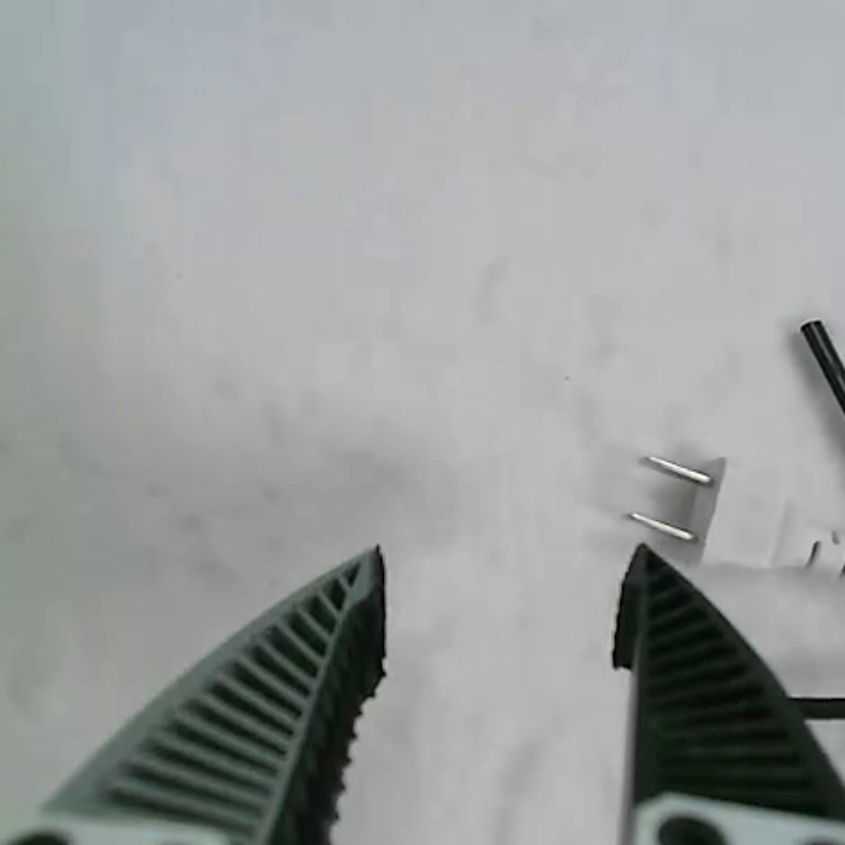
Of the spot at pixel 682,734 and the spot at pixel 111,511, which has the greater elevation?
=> the spot at pixel 682,734
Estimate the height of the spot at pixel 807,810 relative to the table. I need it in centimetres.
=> 9.9 cm
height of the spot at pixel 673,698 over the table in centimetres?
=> 8.4 cm
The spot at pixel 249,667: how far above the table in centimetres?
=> 8.7 cm
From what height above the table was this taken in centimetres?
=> 18.6 cm
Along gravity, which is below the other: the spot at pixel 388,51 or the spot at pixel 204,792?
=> the spot at pixel 388,51
